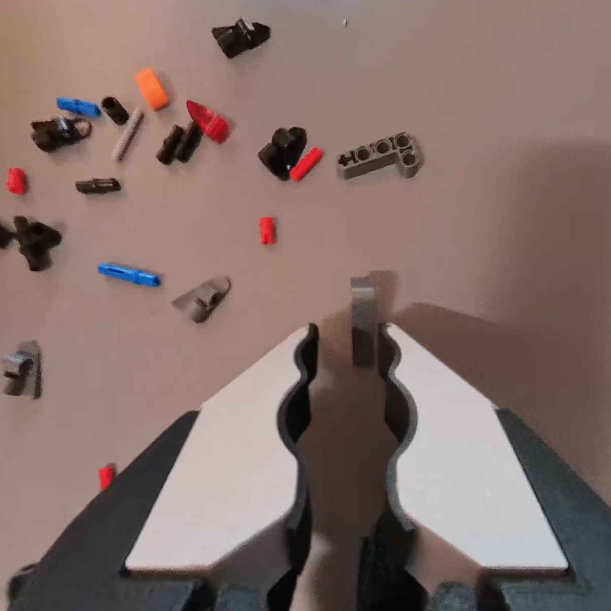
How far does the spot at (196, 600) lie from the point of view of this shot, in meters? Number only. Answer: 0.057
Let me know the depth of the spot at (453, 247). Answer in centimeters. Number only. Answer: 16.4
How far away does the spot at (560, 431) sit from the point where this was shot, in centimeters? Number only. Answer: 13.8
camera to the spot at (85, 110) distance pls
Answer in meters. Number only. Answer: 0.200
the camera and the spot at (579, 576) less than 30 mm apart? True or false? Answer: false
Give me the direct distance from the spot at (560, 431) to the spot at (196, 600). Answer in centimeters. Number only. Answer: 13.9
